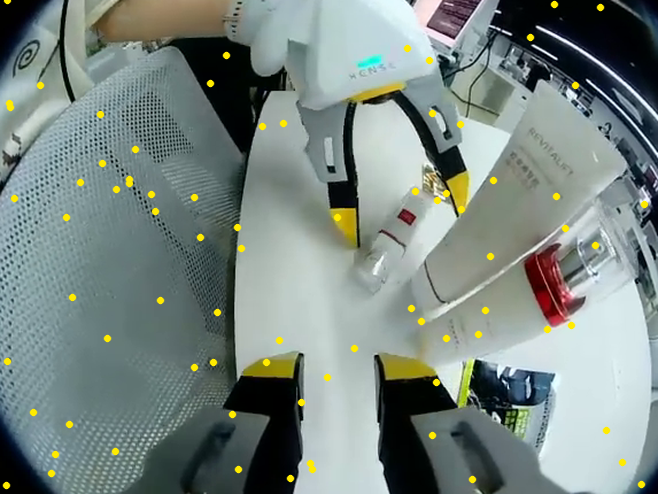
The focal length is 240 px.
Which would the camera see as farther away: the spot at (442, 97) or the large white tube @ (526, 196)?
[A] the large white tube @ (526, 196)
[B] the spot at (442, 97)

[B] the spot at (442, 97)

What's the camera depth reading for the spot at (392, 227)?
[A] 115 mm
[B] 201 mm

[B] 201 mm

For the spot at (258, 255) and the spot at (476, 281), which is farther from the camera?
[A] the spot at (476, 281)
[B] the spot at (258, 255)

[B] the spot at (258, 255)

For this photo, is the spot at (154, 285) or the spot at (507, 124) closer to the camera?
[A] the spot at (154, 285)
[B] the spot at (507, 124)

[A] the spot at (154, 285)

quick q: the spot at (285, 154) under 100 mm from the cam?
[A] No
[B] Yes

[A] No

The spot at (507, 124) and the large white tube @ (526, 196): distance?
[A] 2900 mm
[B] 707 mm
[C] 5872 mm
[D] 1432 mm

[A] 2900 mm

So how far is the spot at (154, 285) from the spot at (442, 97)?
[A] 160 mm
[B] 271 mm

[B] 271 mm

